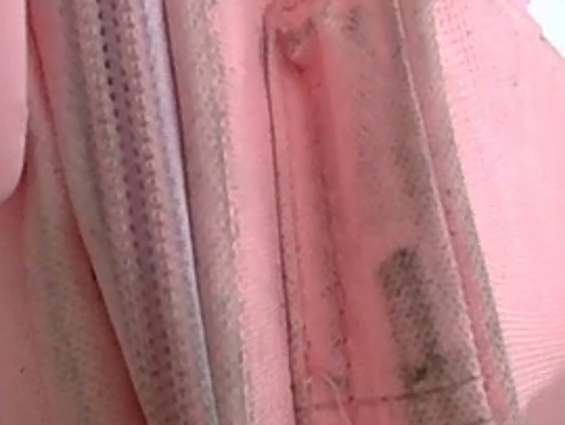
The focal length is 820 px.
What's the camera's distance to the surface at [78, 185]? 82 mm
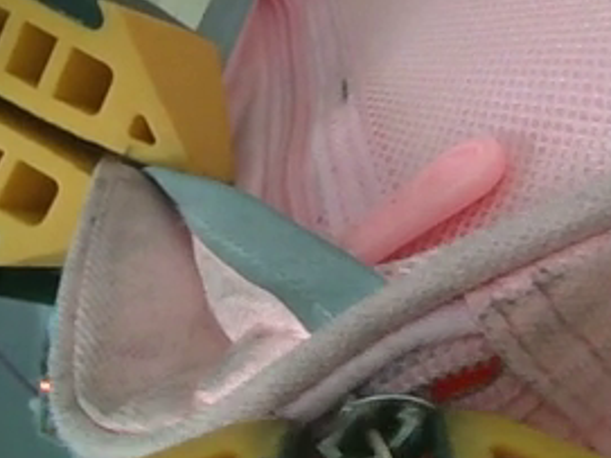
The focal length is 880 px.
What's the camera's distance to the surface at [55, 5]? 159 mm
